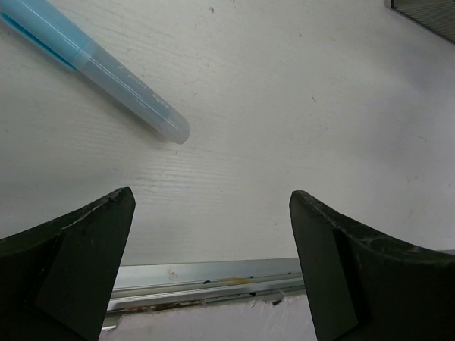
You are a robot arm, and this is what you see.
Q: In a mirrored copy of the camera image, which side of the metal rail at column 211, row 284 would the pale blue highlighter at column 90, row 57 appear on: right or left?
A. left
B. right
A: B.
Q: Looking through the camera, which side of the pale blue highlighter at column 90, row 57 does the metal rail at column 211, row 284 sit on, left or right?
A. right
B. left
A: A.
